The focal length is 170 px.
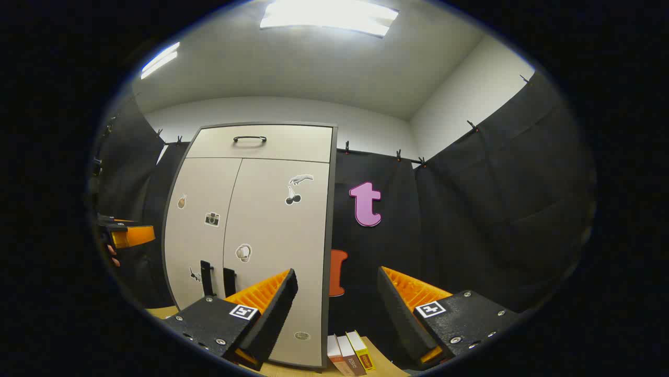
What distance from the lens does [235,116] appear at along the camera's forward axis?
1.48 meters

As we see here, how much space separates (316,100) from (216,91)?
1415mm

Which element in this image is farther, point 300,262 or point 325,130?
point 325,130

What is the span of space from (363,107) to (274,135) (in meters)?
2.09

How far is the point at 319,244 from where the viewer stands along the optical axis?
355 mm

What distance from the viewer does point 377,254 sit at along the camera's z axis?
766 mm

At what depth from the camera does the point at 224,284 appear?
0.900 feet

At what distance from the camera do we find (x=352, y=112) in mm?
1994

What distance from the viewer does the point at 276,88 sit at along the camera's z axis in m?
1.61

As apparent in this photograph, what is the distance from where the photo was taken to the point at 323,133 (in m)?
0.48

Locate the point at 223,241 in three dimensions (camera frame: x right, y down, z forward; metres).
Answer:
(-0.281, 0.140, 0.336)

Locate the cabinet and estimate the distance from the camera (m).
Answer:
[271, 231], 0.356 m

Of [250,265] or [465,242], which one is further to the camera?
[465,242]

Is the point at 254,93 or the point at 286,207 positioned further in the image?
the point at 254,93

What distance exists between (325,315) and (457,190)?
0.85m

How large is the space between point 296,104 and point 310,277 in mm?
2114

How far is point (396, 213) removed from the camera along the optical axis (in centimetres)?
87.0

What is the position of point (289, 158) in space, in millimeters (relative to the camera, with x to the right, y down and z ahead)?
(-125, -103, 435)
